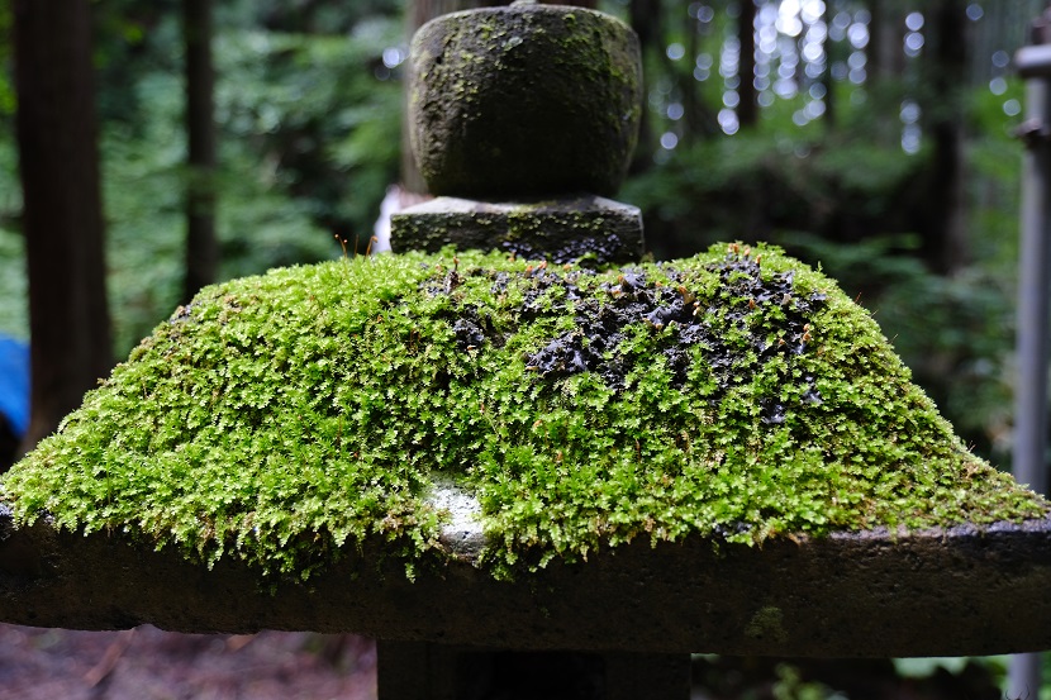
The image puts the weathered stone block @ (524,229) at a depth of 52.3 cm.
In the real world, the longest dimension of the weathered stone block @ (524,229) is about 15.0 cm.
